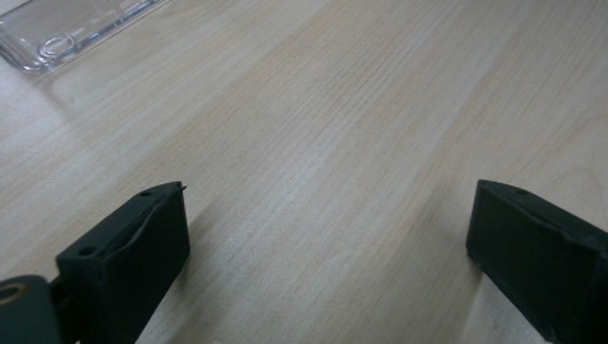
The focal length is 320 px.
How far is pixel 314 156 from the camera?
4.97 inches

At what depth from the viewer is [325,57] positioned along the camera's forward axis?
6.01 inches

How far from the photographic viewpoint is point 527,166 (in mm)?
123

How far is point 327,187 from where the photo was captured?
0.119 m

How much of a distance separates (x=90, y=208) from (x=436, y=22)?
0.596ft

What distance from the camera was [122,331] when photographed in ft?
0.203

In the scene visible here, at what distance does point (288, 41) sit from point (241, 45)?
0.023 m

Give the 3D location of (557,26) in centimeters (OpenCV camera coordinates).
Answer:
(13.2, -7.6, 16.3)

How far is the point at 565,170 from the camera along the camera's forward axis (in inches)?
4.80

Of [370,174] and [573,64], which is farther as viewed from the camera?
[573,64]

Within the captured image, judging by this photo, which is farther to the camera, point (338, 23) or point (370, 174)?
point (338, 23)

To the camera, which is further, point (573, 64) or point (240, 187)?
point (573, 64)

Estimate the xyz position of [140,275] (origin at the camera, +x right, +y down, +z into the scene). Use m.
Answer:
(-0.035, 0.022, 0.067)

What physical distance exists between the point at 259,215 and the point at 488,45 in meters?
0.141

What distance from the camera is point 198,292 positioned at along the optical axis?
0.102 m

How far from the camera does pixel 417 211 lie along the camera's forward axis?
114mm

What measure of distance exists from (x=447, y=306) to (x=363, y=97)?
0.290 ft

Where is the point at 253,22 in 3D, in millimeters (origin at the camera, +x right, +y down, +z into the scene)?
(-27, -79, 165)

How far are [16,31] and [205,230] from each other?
156mm

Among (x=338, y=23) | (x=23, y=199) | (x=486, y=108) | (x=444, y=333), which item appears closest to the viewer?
(x=444, y=333)

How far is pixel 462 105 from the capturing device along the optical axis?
0.454ft

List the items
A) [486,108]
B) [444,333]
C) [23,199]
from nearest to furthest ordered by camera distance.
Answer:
[444,333] < [23,199] < [486,108]

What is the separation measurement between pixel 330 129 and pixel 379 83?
0.116 ft
